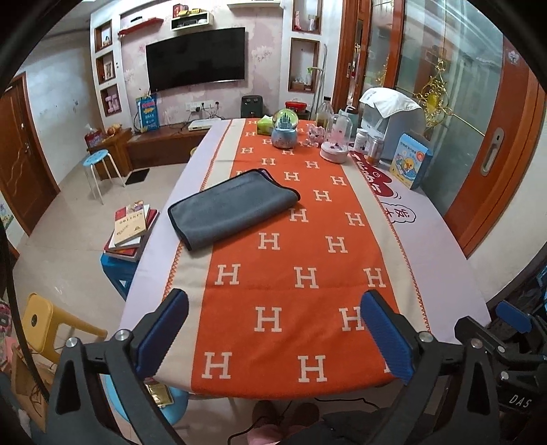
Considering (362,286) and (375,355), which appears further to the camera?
(362,286)

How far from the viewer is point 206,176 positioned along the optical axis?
2.049ft

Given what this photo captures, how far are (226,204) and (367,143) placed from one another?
0.641 m

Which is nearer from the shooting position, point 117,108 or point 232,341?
point 232,341

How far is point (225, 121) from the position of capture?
100.2 cm

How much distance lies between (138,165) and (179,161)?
22.69 inches

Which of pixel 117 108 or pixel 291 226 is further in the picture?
pixel 117 108

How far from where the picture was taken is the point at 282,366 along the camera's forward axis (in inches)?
11.15

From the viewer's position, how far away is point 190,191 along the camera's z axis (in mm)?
572

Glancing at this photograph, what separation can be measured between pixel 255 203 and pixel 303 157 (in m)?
0.333

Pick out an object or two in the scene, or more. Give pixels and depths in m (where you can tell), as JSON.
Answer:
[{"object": "water dispenser", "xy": [388, 113]}, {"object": "snow globe", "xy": [284, 128], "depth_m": 0.727}, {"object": "grey towel", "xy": [232, 206], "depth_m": 0.508}, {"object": "yellow stool", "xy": [44, 325]}, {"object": "blue box", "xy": [412, 161], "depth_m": 0.598}, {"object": "orange H-patterned cloth", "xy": [307, 274], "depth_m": 0.404}]

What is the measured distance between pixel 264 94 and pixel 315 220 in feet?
6.790

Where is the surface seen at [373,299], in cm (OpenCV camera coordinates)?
(5.4, 3.6, 9.9)

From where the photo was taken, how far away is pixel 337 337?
316 mm

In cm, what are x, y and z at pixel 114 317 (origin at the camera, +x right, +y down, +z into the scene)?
(-100.1, 54.2, 98.1)

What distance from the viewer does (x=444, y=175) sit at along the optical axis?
26.21 inches

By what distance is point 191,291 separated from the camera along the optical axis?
0.367 metres

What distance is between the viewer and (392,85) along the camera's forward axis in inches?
28.99
